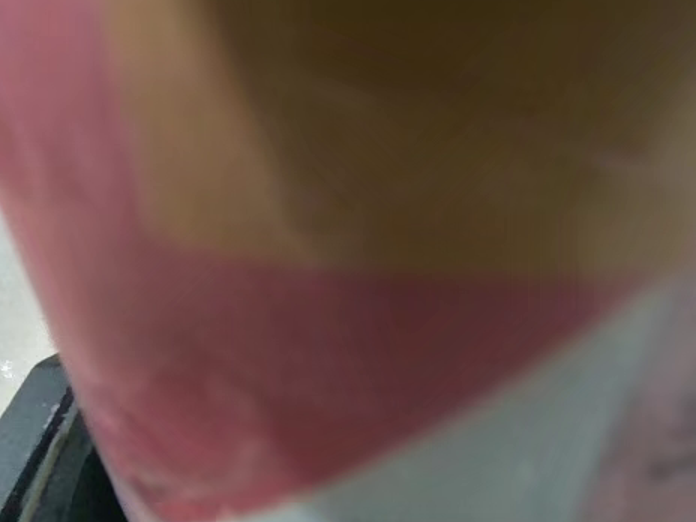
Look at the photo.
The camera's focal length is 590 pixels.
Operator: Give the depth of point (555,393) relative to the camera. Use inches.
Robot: The z-distance from the camera to point (555,393) is 1.8 inches.
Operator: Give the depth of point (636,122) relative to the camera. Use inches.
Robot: The z-distance from the camera to point (636,122) is 1.7 inches.
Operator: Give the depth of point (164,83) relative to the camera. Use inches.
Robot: The z-distance from the camera to point (164,83) is 1.7 inches.
